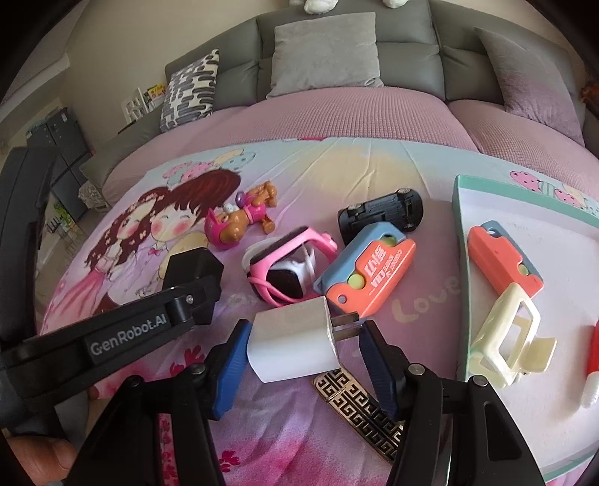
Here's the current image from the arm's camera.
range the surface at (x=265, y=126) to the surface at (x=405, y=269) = 461 millimeters.
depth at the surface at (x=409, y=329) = 130 millimeters.
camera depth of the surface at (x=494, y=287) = 116 millimeters.
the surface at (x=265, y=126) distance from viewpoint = 445 millimeters.
